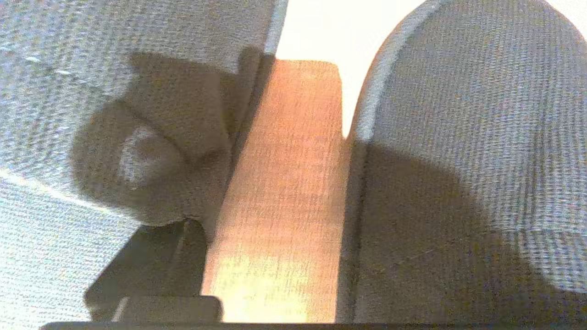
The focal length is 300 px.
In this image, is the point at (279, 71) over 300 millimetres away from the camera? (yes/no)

no

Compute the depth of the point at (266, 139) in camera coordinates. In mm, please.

130 millimetres

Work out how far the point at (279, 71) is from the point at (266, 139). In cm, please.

3.1 centimetres

